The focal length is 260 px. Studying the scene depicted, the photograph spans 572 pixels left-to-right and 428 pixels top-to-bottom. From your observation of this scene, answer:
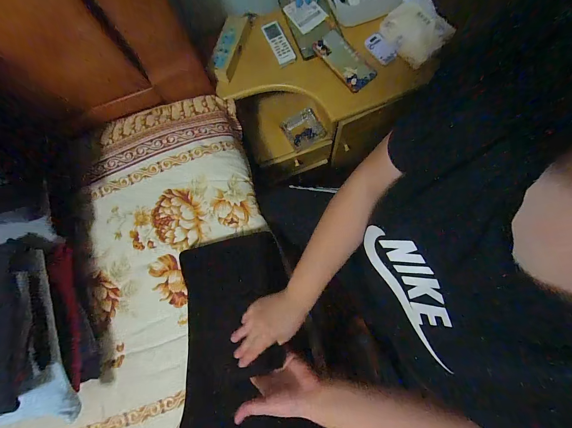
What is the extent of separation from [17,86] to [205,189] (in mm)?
390

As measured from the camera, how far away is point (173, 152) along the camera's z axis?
1.938 ft

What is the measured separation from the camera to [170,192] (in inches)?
23.04

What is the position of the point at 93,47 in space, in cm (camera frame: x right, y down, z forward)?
(-35.6, -30.8, 48.8)

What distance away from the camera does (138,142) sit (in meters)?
0.60

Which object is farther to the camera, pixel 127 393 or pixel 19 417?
pixel 127 393

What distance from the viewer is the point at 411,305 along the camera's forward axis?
267 millimetres

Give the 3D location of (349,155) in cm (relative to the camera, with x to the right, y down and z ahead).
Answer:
(21.8, -20.0, 90.9)

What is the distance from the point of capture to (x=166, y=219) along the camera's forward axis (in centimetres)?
57.6

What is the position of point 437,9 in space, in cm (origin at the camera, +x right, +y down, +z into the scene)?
(34.2, -46.3, 59.6)

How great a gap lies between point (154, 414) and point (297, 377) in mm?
322

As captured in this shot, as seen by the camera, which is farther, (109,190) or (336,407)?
(109,190)

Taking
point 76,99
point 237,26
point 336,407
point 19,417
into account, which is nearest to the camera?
point 336,407

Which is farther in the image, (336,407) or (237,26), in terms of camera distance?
(237,26)

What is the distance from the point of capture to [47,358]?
1.486 feet

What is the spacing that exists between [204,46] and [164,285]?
1.822ft

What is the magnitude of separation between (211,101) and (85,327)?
57.0 cm

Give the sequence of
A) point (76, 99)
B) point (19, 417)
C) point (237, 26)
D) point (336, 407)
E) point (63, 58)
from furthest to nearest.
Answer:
point (237, 26)
point (76, 99)
point (63, 58)
point (19, 417)
point (336, 407)

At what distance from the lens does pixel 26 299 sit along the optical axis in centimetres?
46.1

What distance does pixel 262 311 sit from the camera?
41.7cm

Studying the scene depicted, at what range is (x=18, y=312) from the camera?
0.46 metres

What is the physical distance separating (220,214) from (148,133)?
0.840ft

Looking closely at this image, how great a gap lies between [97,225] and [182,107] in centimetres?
33.2
